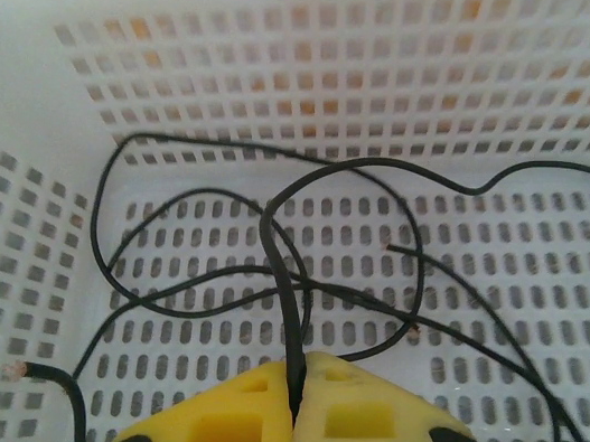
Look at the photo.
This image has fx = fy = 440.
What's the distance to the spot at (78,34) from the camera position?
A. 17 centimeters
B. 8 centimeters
A
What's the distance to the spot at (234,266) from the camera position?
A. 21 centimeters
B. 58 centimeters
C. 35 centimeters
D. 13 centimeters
A
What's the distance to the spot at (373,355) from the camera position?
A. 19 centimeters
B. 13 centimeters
A
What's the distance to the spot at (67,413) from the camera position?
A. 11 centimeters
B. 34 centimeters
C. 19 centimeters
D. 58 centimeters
C
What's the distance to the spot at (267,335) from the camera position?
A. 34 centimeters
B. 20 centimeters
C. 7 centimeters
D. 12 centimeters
B
